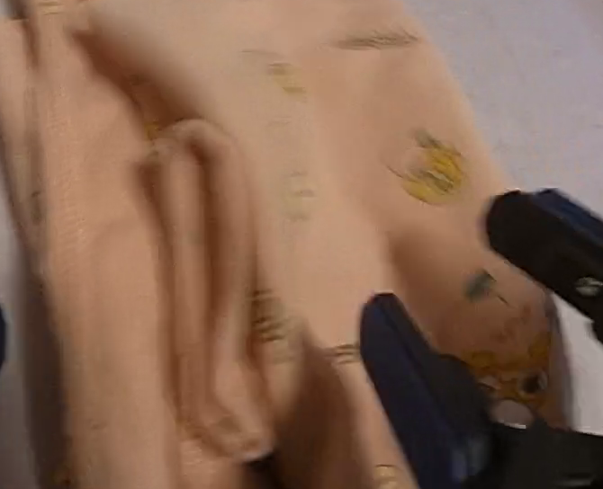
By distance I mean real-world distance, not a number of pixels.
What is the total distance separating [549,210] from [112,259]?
112 mm

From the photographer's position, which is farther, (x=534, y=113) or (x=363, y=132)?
(x=534, y=113)

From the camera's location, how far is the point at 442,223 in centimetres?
17.1

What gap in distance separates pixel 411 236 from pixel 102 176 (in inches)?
3.71

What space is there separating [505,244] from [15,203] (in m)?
0.135

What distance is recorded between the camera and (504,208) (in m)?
0.146

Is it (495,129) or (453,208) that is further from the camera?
(495,129)

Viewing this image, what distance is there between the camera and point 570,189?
0.351m

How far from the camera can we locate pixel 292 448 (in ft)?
0.406

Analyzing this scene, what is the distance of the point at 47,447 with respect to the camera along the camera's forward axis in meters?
0.119

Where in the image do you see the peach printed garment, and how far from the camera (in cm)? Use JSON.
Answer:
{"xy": [232, 199], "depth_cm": 12.1}

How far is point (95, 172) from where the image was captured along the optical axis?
0.394 ft

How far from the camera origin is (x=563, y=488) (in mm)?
67

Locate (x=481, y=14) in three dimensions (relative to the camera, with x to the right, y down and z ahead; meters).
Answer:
(0.150, -0.173, 0.396)

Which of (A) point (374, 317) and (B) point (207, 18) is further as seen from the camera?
(B) point (207, 18)

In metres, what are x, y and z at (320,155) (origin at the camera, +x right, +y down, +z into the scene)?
(0.006, -0.025, 0.157)

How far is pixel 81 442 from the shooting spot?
4.03 inches

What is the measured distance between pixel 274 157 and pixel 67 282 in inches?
2.31
